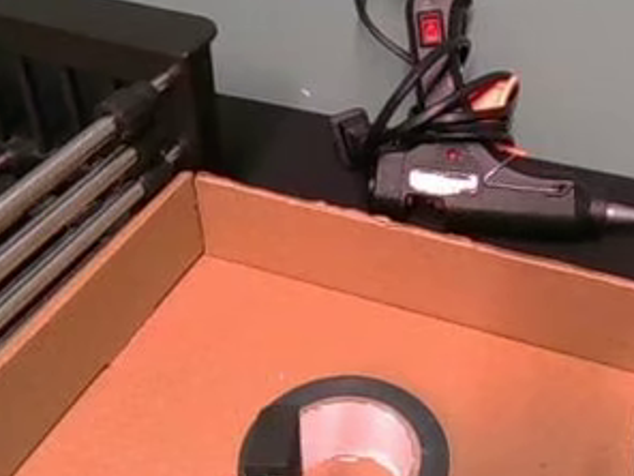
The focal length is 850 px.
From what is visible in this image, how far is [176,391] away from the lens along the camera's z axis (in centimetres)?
30.4

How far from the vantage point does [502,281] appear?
298mm

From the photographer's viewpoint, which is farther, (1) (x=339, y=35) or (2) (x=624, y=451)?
(1) (x=339, y=35)

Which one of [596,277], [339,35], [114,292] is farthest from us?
[339,35]

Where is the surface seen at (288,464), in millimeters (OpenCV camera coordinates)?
(-5, 44, 170)

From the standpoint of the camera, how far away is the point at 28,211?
0.936ft

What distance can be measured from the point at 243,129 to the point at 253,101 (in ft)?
0.089

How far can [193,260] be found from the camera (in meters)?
0.352

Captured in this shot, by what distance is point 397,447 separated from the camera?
0.261 m

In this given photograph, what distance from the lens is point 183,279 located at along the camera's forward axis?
348 millimetres

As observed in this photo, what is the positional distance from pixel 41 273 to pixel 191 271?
79mm

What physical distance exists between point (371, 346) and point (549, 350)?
0.215 feet

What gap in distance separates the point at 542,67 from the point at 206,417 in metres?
0.205

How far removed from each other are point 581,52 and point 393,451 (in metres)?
0.193

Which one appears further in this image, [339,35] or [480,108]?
[339,35]

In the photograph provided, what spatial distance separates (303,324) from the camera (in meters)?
0.325

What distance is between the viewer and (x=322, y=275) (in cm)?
33.6

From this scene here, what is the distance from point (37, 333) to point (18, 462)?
0.041 metres

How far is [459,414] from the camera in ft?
0.945

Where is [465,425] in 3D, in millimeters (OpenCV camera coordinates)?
(50, 63, 284)

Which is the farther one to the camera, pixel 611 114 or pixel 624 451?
pixel 611 114

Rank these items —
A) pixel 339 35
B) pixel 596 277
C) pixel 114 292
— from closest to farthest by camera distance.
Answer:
1. pixel 596 277
2. pixel 114 292
3. pixel 339 35

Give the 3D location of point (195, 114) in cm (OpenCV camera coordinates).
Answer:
(-4.5, -4.7, 32.7)
